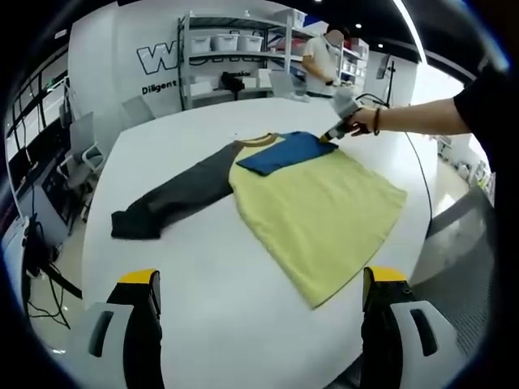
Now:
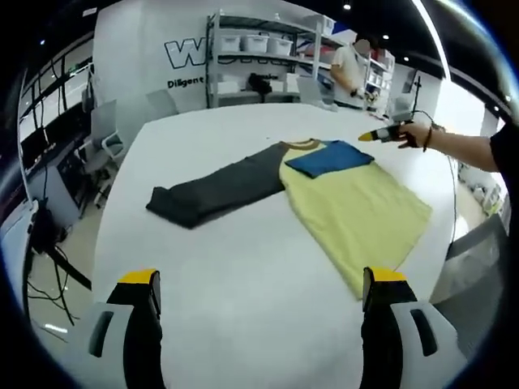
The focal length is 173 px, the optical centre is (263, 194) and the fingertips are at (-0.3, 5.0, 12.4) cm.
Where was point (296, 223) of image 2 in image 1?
[242, 226]
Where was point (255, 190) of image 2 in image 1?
[203, 195]
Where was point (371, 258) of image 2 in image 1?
[328, 258]
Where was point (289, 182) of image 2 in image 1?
[236, 184]
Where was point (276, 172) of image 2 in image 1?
[227, 174]
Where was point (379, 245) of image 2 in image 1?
[339, 242]
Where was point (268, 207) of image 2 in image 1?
[218, 212]
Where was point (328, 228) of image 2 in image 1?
[275, 230]
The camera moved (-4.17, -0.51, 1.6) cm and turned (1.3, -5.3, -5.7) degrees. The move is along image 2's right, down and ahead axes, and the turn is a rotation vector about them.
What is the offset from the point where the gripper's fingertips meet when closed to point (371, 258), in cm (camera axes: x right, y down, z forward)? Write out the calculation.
In image 1: (328, 258)
Lens distortion: too large to triangulate
Depth ≈ 21.2 cm
Right of the camera ≈ 16.4 cm
Down from the camera ≈ 9.9 cm
Offset = (right, down, depth) − fingertips = (16.4, 9.9, 21.2) − (-0.3, 5.0, 12.4) = (16.7, 4.9, 8.8) cm
Would the fingertips close on that exact spot? no
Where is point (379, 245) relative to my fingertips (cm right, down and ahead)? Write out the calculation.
In image 1: (339, 242)
Lens distortion: too large to triangulate
Depth ≈ 22.9 cm
Right of the camera ≈ 19.2 cm
Down from the camera ≈ 8.5 cm
Offset = (right, down, depth) − fingertips = (19.2, 8.5, 22.9) − (-0.3, 5.0, 12.4) = (19.5, 3.5, 10.5) cm
Would the fingertips close on that exact spot? no
